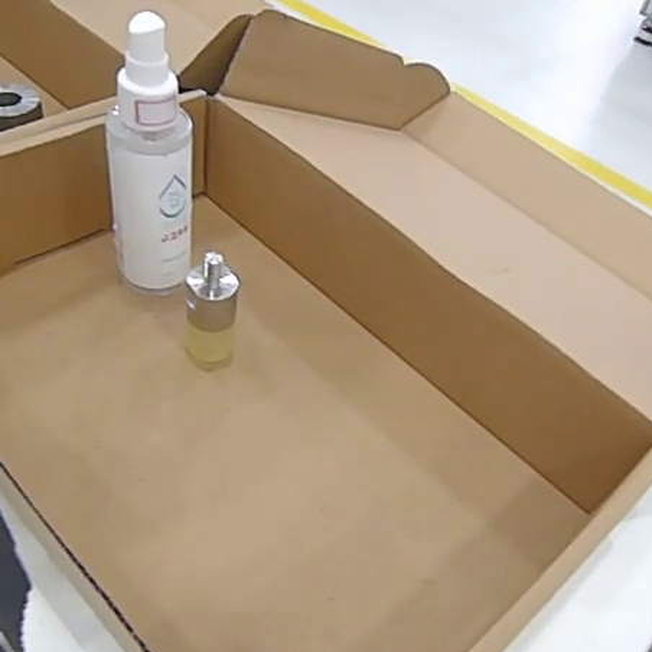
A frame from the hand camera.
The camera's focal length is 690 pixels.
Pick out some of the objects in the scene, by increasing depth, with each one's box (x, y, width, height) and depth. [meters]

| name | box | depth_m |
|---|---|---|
| white spray bottle | [105, 12, 88, 281] | 0.319 |
| small glass bottle | [185, 250, 54, 119] | 0.334 |

